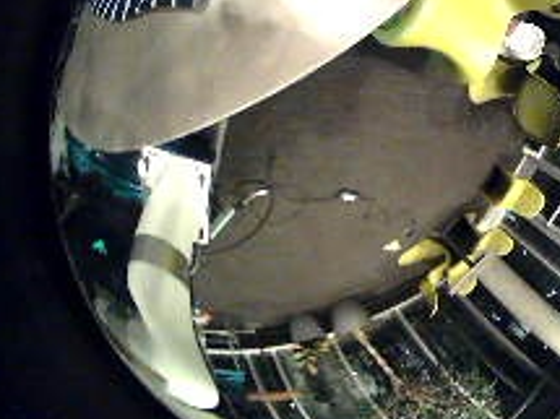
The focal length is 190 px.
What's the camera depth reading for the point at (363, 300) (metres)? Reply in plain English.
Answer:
Seen from the camera, the point at (363, 300) lies at a depth of 3.0 m.
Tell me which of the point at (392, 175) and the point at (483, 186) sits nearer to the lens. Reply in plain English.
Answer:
Of the point at (392, 175) and the point at (483, 186), nearest the camera position is the point at (392, 175).
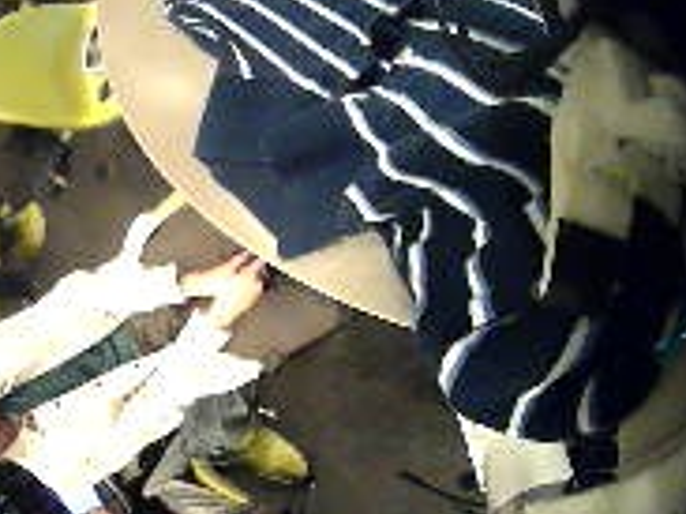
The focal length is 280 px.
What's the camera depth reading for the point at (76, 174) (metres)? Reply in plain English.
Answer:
Seen from the camera, the point at (76, 174) lies at a depth of 1.3 m.
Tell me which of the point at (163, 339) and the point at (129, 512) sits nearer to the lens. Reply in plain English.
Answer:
Of the point at (163, 339) and the point at (129, 512), nearest the camera position is the point at (163, 339).
